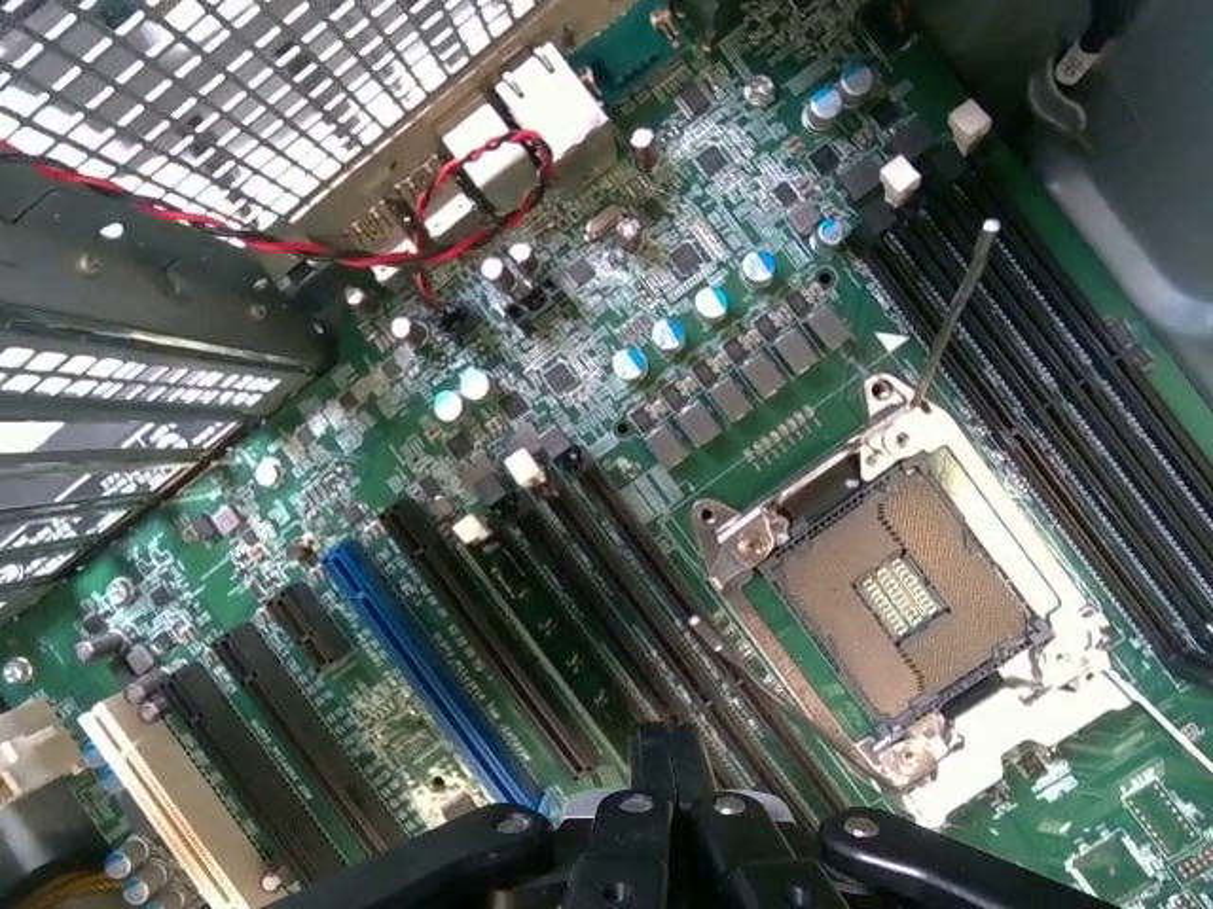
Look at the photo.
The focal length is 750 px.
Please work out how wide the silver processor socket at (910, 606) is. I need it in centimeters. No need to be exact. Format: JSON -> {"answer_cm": 8}
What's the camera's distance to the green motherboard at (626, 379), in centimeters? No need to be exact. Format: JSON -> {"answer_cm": 20}
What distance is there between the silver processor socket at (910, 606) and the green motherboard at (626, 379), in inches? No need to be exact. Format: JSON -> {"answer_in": 4}
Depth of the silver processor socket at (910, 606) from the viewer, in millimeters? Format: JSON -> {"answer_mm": 199}
